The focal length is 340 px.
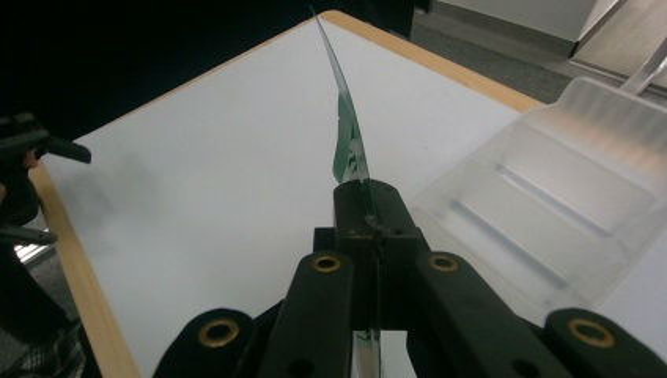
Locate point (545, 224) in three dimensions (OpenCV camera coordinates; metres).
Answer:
(0.188, 0.032, 0.302)

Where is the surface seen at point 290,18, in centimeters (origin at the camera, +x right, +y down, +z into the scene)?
(-14.7, -58.9, 117.8)

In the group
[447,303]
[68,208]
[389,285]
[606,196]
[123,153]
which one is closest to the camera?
[447,303]

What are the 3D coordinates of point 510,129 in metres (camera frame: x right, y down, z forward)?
(0.181, -0.060, 0.347)

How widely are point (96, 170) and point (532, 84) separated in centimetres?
158.1

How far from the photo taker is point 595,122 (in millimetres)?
343

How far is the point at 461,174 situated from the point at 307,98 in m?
0.258

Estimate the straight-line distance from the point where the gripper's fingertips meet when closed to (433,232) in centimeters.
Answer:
16.7

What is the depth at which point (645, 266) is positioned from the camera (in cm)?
30.7

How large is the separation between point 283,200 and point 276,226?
0.109 ft

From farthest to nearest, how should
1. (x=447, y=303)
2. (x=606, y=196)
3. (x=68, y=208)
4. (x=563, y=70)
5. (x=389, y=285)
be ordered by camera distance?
(x=563, y=70), (x=68, y=208), (x=606, y=196), (x=389, y=285), (x=447, y=303)

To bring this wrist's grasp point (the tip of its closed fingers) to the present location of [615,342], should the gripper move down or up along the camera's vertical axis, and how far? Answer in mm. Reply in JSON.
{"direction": "down", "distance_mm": 17}

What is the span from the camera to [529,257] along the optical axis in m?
0.322

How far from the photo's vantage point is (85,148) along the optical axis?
375 millimetres

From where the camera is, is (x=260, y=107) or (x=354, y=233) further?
(x=260, y=107)

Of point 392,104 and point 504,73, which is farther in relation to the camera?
point 504,73

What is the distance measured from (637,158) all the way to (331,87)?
0.367 metres

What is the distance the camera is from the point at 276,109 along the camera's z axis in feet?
1.602

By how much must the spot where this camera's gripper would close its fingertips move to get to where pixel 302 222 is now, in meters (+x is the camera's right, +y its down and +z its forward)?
(-0.041, 0.030, 0.257)

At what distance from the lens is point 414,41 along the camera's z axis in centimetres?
171.2

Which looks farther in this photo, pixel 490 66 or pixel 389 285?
pixel 490 66

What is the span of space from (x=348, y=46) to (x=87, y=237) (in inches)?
18.08

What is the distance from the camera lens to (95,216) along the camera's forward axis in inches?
15.92

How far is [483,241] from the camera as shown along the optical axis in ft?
1.104

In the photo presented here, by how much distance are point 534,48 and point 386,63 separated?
1.428 meters

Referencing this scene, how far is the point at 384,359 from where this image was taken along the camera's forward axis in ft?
0.926

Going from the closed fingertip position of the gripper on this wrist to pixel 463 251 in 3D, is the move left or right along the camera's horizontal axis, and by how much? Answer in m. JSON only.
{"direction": "right", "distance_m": 0.085}
